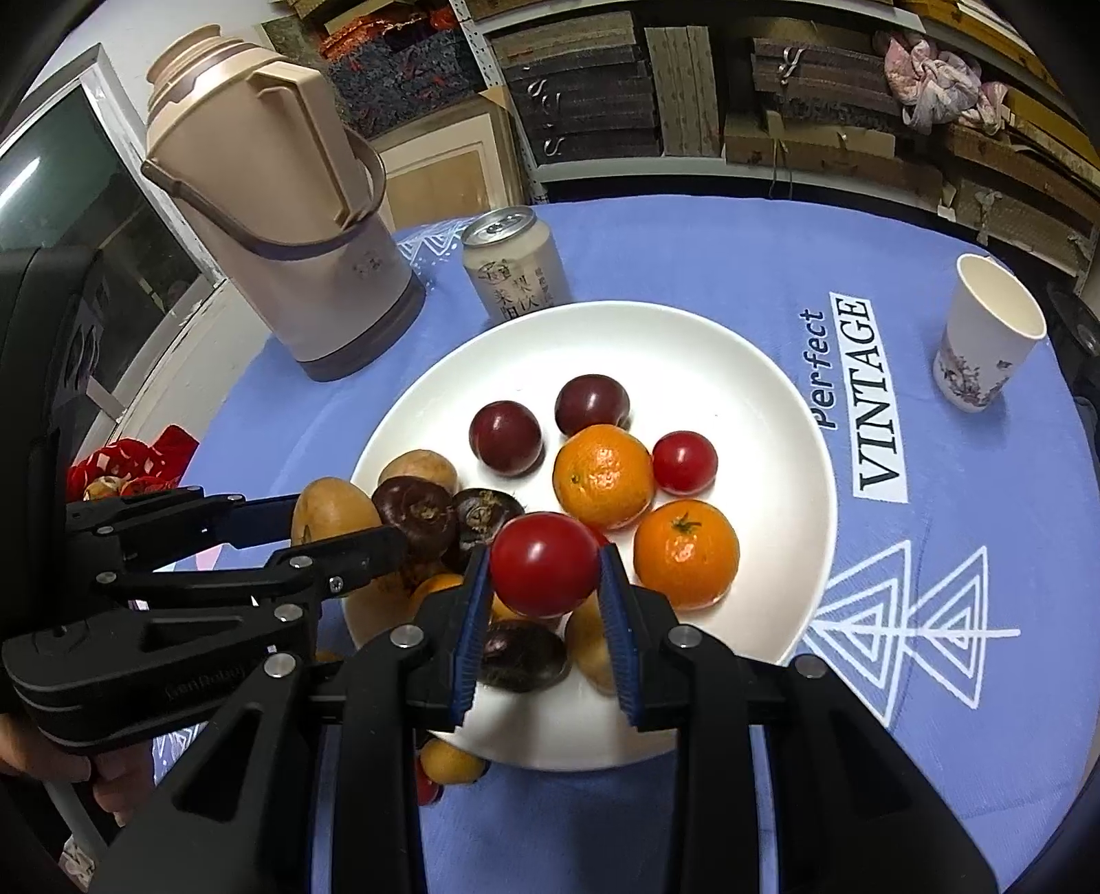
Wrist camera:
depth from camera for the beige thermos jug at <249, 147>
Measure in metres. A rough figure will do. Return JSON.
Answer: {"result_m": 0.19}
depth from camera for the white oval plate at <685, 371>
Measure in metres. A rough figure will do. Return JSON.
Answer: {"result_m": 0.23}
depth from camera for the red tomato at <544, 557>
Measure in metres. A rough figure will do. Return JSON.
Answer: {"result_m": 0.10}
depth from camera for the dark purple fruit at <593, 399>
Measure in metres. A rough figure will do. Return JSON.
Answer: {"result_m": 0.21}
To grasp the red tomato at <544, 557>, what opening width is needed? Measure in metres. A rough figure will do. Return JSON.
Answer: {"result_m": 0.03}
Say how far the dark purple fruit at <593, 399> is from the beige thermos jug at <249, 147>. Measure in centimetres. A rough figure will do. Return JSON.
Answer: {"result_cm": 31}
